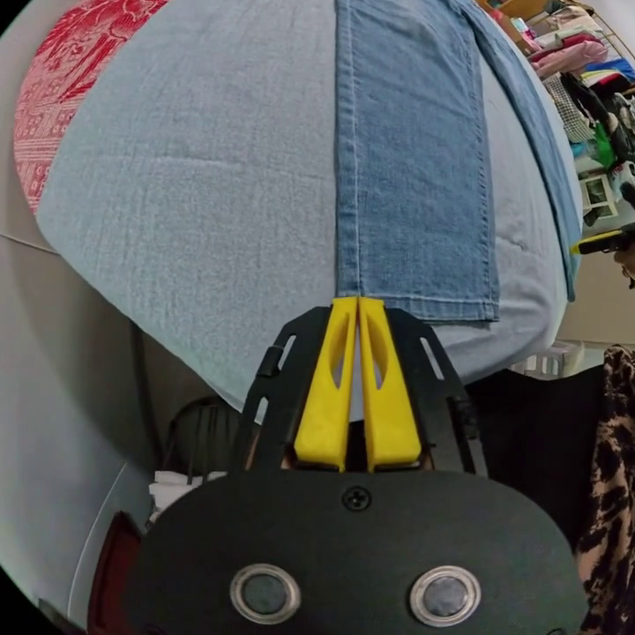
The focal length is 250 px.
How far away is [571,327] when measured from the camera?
1402 millimetres

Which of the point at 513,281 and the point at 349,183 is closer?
the point at 349,183

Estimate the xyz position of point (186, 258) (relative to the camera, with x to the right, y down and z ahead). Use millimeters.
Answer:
(-82, -35, 143)

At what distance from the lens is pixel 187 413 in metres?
0.77

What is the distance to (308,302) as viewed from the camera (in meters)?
0.17

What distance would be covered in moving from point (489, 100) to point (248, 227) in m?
0.43

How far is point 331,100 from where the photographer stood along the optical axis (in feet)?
0.53

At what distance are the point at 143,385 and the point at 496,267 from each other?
3.255ft

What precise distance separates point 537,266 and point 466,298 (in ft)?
0.64

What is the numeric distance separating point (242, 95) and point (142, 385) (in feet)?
2.93

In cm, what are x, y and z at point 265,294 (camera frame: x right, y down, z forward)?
(-3.3, -1.5, 15.9)

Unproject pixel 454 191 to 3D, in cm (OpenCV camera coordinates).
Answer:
(13.4, -12.6, 20.4)

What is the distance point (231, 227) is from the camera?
0.490ft

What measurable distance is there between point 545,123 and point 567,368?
140.5cm

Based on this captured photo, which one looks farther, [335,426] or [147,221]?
[147,221]

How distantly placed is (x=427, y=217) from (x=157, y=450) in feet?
3.35

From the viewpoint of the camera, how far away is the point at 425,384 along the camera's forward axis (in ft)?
0.25

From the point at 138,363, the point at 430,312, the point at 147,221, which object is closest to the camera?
the point at 147,221

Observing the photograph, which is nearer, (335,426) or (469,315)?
(335,426)

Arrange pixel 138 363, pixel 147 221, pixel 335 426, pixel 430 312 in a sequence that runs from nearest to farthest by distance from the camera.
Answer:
pixel 335 426
pixel 147 221
pixel 430 312
pixel 138 363

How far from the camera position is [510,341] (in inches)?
9.73

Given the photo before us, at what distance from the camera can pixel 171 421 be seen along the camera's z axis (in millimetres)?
743

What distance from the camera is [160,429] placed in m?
0.77
